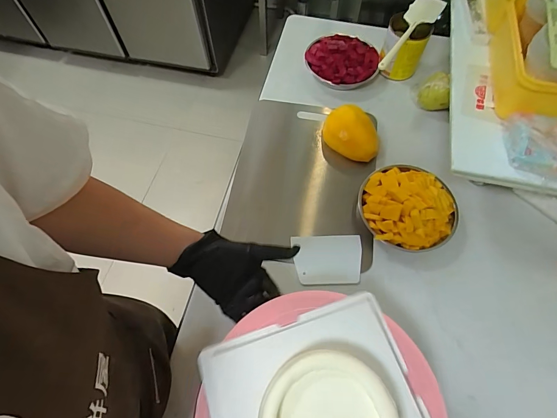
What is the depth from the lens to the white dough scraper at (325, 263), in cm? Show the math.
Edge pixels: (293, 260), (361, 260)
Physical size parallel to the image plane ≈ 12.8 cm
Apparent size = 361 - 293 = 68 px
Focal length ≈ 330 px
Depth = focal length · physical size / apparent size = 330 · 12.8 / 68 = 62.1 cm
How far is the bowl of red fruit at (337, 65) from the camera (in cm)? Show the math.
Edge pixels: (304, 58), (379, 58)
Physical size parallel to the image plane ≈ 18.8 cm
Apparent size = 379 - 304 = 75 px
Depth = focal length · physical size / apparent size = 330 · 18.8 / 75 = 82.7 cm
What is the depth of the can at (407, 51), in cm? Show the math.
Edge pixels: (422, 23), (399, 81)
Physical size parallel to the image plane ≈ 14.9 cm
Apparent size = √((422 - 399)² + (81 - 23)²) = 62 px
Depth = focal length · physical size / apparent size = 330 · 14.9 / 62 = 79.3 cm
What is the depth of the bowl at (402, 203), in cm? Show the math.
Edge pixels: (357, 208), (458, 208)
Physical size parallel to the image plane ≈ 19.3 cm
Apparent size = 458 - 357 = 101 px
Depth = focal length · physical size / apparent size = 330 · 19.3 / 101 = 63.1 cm
